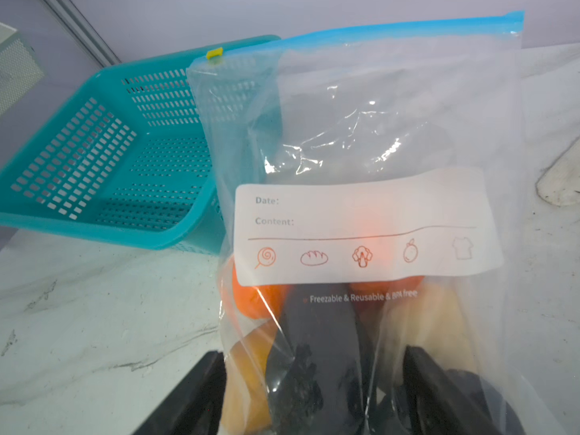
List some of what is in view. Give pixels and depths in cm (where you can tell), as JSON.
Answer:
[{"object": "slider", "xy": [215, 54]}, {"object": "zipper", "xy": [389, 28]}, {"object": "bag", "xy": [368, 143]}, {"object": "table", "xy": [58, 308], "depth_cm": 36.6}]

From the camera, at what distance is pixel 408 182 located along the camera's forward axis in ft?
0.465

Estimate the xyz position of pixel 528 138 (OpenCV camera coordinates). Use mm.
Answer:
(243, -75, 251)

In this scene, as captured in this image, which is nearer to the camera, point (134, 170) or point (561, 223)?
point (561, 223)

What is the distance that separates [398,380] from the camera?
4.74 inches

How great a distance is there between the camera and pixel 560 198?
212 millimetres

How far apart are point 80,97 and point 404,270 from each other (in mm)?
520

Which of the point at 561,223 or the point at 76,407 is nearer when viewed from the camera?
the point at 561,223

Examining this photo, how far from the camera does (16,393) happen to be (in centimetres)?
32.2

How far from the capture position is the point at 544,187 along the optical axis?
0.221 m

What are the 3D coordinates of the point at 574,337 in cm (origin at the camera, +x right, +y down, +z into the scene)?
(19.8, 7.8, 17.3)

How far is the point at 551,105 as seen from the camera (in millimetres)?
259

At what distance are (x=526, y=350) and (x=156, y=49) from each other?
70.8 cm

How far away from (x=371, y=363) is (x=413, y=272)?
0.046m

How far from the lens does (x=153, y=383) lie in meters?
0.270

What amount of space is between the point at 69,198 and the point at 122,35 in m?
0.348

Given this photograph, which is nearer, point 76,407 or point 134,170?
point 76,407

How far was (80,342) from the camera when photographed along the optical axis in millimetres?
326
